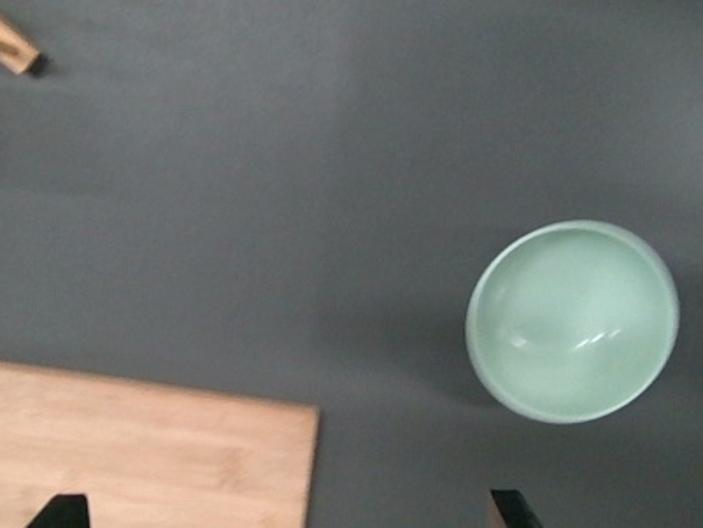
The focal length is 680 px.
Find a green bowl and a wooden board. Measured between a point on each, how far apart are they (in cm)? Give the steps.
Green bowl: at (572, 316), depth ≈ 48.4 cm
Wooden board: at (195, 478), depth ≈ 51.5 cm
Difference across the image ≈ 30.2 cm
Depth difference = 51.5 - 48.4 = 3.1 cm
Straight-line distance = sqrt(difference across the image^2 + depth difference^2) = sqrt(30.2^2 + 3.1^2) = 30.4 cm
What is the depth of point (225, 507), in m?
0.518
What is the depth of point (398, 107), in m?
0.473
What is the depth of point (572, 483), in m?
0.519
